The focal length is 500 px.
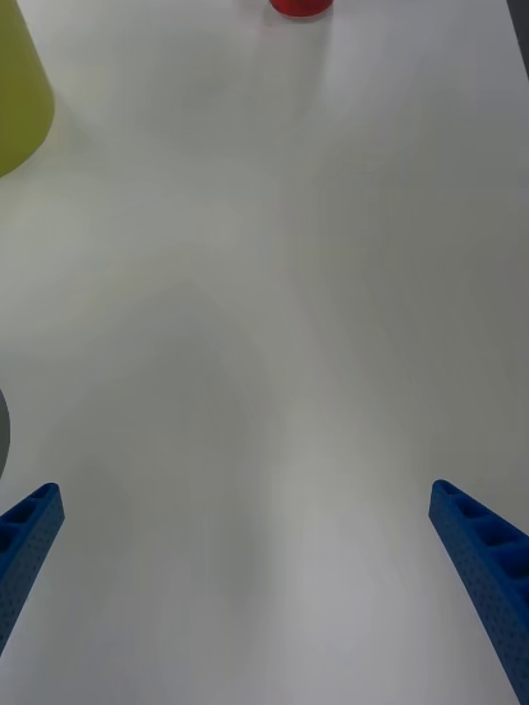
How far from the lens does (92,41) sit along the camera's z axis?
19.32 inches

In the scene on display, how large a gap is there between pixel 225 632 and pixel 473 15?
1.870 ft

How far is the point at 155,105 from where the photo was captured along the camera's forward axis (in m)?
0.458

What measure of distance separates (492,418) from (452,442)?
33mm

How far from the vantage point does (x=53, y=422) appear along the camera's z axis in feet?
1.197

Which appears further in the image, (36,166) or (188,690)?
(36,166)

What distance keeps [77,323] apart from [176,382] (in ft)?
0.316

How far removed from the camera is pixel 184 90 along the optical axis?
46.2 cm

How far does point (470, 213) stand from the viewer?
0.403 m

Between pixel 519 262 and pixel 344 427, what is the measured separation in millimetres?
187

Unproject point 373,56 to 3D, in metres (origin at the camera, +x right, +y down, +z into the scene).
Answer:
(0.101, -0.274, 0.464)

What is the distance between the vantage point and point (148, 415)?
0.362 meters

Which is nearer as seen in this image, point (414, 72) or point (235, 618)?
point (235, 618)

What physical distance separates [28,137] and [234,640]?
43.2cm

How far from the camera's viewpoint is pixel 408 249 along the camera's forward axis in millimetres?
395

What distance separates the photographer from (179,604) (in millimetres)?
322

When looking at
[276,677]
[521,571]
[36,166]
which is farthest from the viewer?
[36,166]

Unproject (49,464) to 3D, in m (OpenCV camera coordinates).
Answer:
(-0.155, 0.080, 0.355)

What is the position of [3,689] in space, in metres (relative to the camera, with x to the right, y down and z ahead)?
(-0.168, 0.217, 0.314)

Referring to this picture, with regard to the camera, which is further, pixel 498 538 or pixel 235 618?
pixel 235 618

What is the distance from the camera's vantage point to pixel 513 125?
431 millimetres

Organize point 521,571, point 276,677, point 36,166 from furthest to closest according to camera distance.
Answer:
point 36,166
point 276,677
point 521,571

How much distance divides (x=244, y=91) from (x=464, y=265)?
0.826 feet
